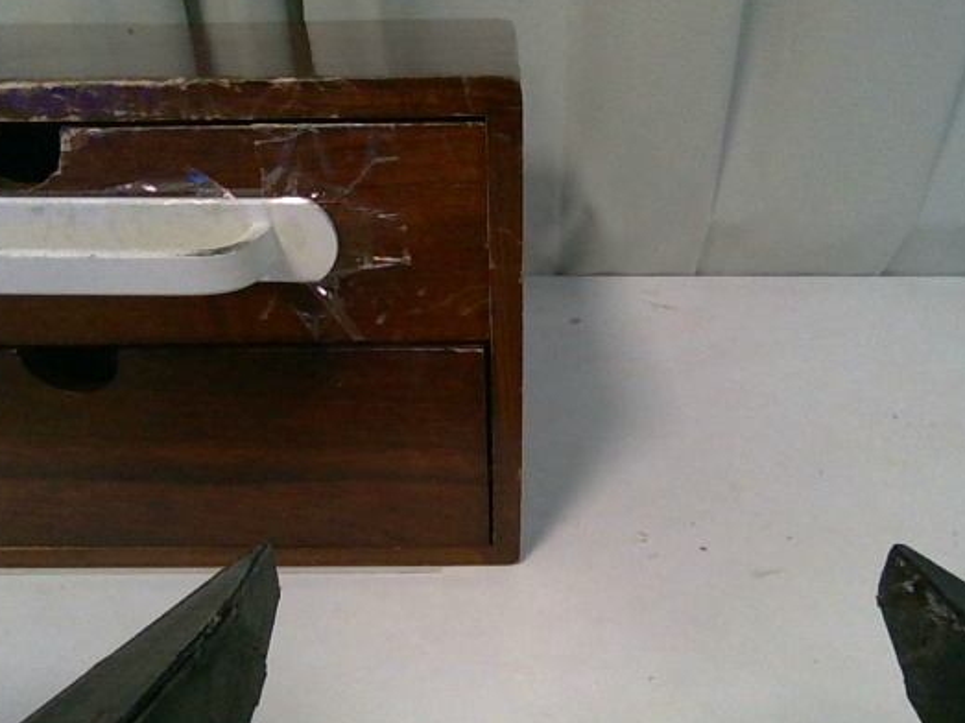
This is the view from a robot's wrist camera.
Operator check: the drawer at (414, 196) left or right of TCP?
left
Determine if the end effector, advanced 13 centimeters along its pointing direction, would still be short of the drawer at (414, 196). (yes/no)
yes
